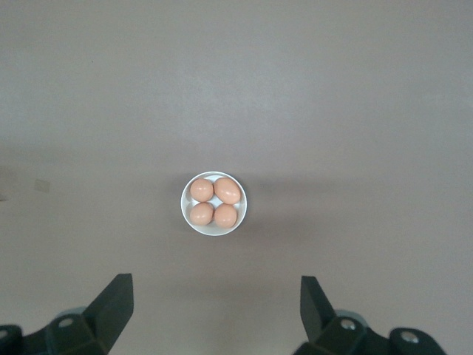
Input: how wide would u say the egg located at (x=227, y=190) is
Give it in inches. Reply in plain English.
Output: The estimated width of the egg located at (x=227, y=190) is 1.6 inches.
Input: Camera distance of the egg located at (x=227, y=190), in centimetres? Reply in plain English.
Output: The egg located at (x=227, y=190) has a depth from the camera of 51.6 centimetres.
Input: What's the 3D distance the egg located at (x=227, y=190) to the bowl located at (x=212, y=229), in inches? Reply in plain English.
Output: As the crow flies, the egg located at (x=227, y=190) to the bowl located at (x=212, y=229) is 3.3 inches.
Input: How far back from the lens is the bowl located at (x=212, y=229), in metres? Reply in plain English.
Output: The z-distance from the camera to the bowl located at (x=212, y=229) is 0.539 metres.
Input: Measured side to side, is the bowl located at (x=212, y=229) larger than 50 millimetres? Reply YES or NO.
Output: YES
